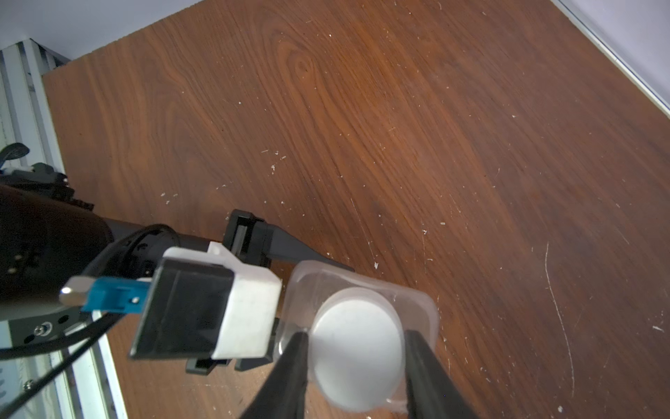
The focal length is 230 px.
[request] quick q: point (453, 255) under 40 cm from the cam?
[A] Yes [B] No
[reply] [A] Yes
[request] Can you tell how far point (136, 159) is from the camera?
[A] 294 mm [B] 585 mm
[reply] [A] 294 mm
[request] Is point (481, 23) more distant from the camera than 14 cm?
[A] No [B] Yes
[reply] [B] Yes
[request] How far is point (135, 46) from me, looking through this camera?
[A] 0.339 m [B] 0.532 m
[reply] [A] 0.339 m
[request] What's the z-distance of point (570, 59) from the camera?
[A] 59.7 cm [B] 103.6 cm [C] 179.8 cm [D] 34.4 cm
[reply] [D] 34.4 cm
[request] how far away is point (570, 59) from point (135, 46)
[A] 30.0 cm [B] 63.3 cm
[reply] [B] 63.3 cm
